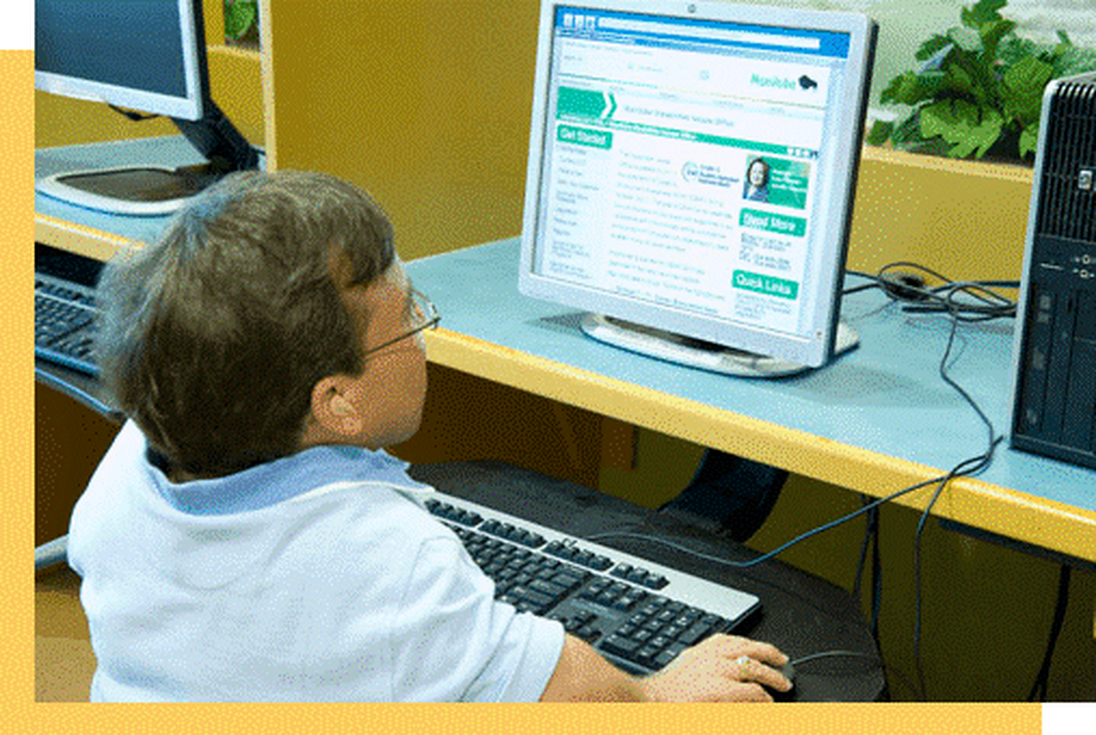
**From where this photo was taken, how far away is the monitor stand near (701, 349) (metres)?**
It's roughly 2.29 metres from the lens.

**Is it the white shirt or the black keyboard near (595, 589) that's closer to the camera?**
The white shirt sits closer.

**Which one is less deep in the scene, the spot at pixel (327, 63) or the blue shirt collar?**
Looks like the blue shirt collar.

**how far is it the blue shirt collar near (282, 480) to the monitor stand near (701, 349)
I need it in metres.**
Just about 0.74 metres.

